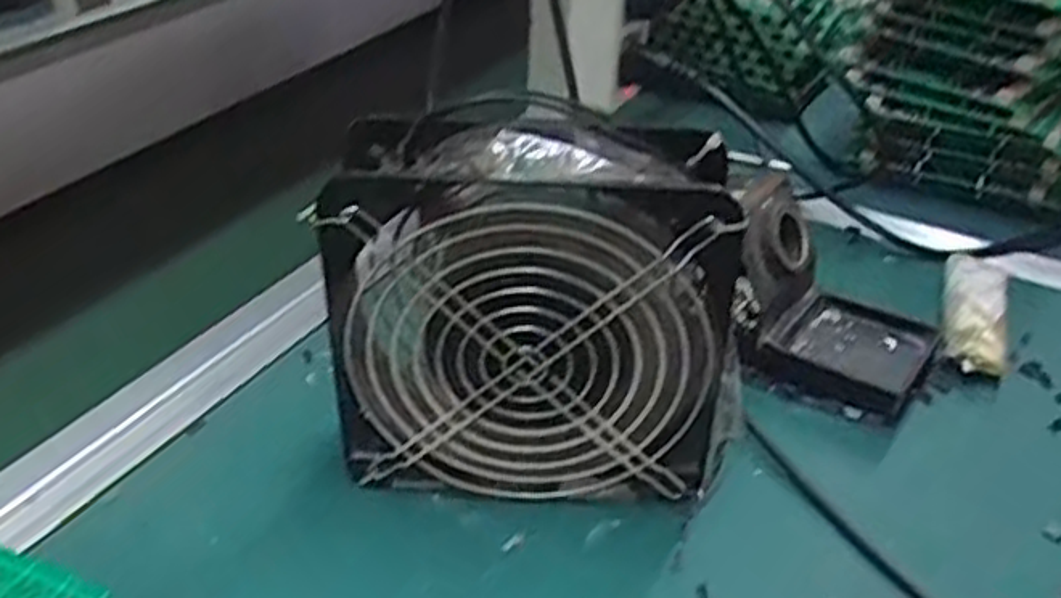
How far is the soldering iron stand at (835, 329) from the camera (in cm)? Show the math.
Opposite edges: (737, 194), (923, 380)
Physical span ~ 12.7 cm
Apparent span = sqrt((923 - 737)**2 + (380 - 194)**2) = 263 px
Focal length ~ 990 px
Depth = focal length * physical span / apparent span = 990 * 12.7 / 263 = 47.8 cm
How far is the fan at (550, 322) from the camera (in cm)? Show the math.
Opposite edges: (298, 219), (747, 219)
Physical span ~ 17.9 cm
Apparent span = 747 - 298 = 449 px
Depth = focal length * physical span / apparent span = 990 * 17.9 / 449 = 39.5 cm
